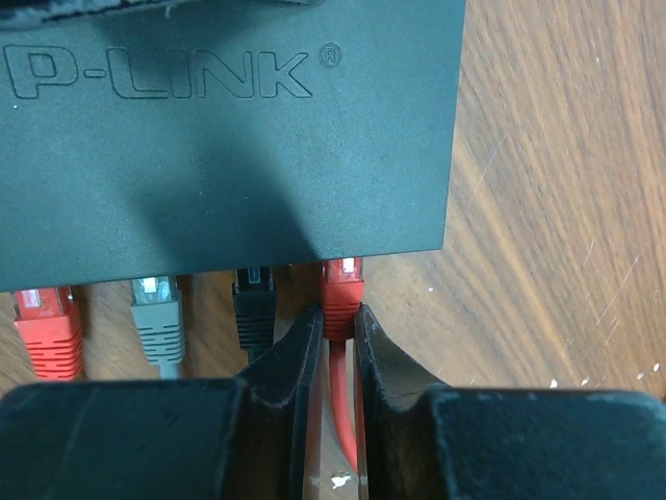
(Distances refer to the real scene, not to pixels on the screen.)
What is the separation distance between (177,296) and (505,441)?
0.113 meters

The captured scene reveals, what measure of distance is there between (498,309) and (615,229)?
62 mm

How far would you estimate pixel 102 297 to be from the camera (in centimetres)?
12.9

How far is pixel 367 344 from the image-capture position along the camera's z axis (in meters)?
0.101

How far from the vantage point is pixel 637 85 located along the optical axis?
154mm

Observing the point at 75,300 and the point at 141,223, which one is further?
the point at 75,300

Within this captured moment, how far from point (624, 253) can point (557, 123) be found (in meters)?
0.076

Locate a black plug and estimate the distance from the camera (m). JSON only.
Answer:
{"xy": [253, 303], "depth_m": 0.128}

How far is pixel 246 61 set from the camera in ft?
0.314

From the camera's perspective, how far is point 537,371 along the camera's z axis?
7.69 inches

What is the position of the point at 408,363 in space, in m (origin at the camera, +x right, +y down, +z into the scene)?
(0.015, 0.023, 0.089)

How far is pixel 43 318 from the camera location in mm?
117

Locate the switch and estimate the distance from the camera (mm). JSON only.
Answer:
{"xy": [229, 156], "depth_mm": 102}

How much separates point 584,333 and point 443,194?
0.127m

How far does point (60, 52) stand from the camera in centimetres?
8.6

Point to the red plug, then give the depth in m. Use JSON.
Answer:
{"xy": [342, 290], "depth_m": 0.133}

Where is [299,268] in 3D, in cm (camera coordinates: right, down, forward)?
(-1.5, 0.4, 14.3)

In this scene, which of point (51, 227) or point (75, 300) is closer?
point (51, 227)

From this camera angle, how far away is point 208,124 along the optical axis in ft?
0.323

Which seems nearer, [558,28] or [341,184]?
[341,184]
